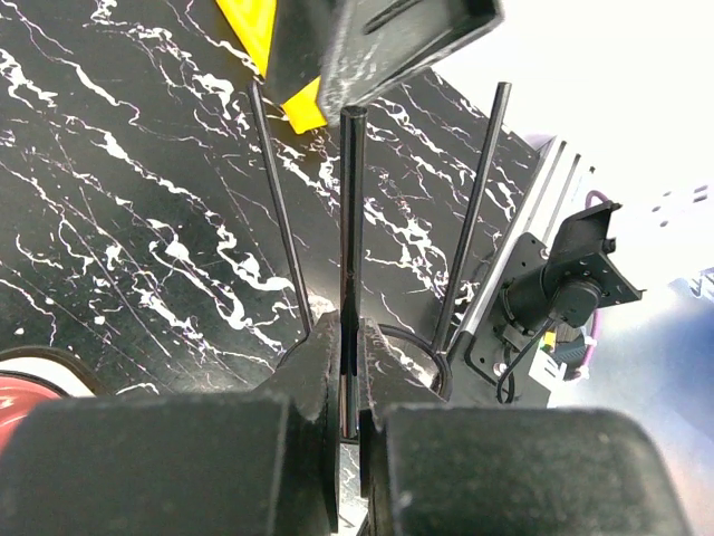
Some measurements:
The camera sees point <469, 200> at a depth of 51.6 centimeters.
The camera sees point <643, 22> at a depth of 50.8 centimeters.
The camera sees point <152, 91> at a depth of 41.3 centimeters.
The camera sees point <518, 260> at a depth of 50.7 centimeters.
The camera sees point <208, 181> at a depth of 40.1 centimeters.
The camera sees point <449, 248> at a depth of 48.7 centimeters.
